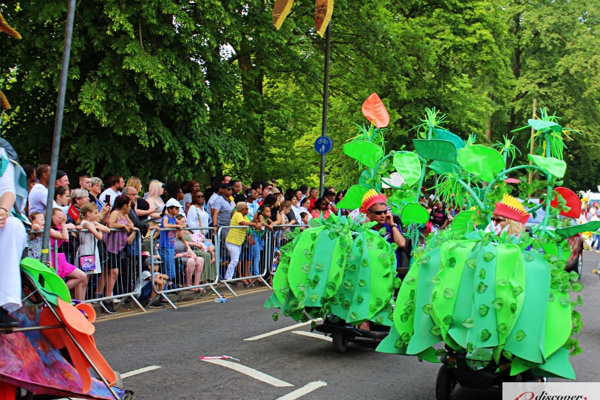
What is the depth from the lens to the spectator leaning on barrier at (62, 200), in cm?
966.4
